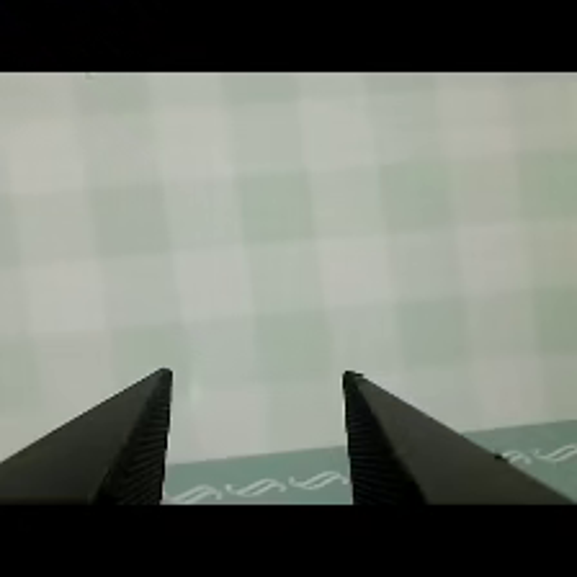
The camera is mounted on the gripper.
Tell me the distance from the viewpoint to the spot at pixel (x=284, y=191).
~32.8 cm.

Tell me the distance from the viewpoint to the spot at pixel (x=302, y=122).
~32.7 cm.

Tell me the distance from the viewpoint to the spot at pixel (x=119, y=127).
~32.0 cm.

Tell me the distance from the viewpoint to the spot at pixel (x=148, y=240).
~32.4 cm.

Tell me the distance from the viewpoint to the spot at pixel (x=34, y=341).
~32.2 cm.

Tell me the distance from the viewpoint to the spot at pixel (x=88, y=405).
~32.7 cm.

